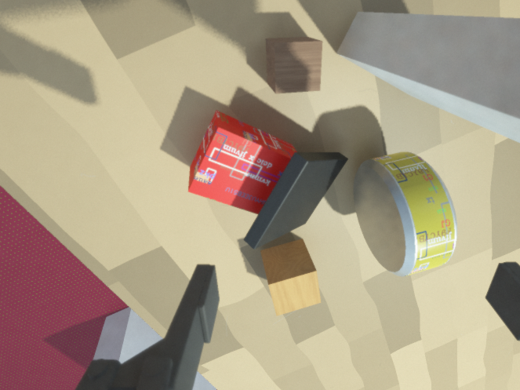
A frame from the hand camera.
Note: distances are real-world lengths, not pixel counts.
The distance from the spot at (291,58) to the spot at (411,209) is 4.4 inches.
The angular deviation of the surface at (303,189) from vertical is 48 degrees.
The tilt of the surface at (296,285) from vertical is 90 degrees.
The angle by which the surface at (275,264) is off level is 90 degrees.
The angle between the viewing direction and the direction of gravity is 33 degrees.
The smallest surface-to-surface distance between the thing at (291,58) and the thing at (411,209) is 2.5 inches.
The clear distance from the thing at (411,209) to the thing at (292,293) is 1.8 inches.
